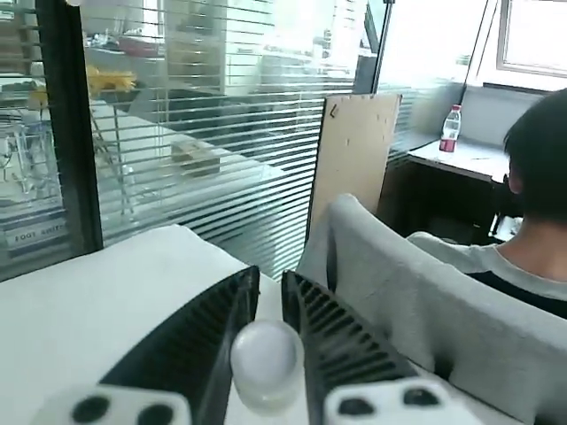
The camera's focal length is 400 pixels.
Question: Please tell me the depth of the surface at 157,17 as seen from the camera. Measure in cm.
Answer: 72.6 cm

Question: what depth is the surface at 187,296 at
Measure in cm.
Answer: 65.6 cm

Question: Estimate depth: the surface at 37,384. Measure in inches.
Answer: 18.6 in

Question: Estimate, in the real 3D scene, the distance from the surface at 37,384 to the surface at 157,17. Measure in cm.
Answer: 61.6 cm

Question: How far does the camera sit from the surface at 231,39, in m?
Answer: 0.864 m

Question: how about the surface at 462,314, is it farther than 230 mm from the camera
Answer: yes

